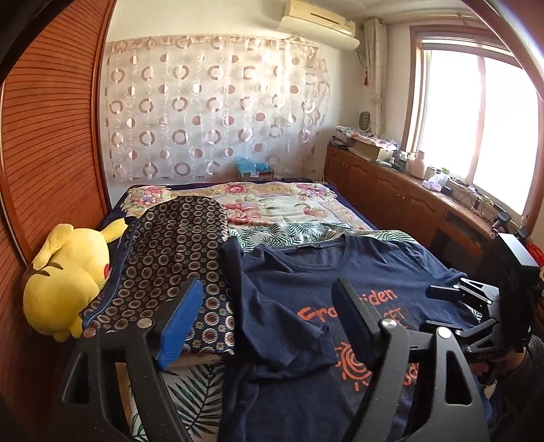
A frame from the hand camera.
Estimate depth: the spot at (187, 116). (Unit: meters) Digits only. 1.55
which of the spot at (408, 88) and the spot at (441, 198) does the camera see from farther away spot at (408, 88)
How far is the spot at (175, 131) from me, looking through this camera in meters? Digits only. 1.59
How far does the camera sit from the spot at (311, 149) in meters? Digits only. 2.00
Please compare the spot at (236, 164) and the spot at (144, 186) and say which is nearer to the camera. spot at (144, 186)
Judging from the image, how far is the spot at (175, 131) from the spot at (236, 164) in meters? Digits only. 0.66
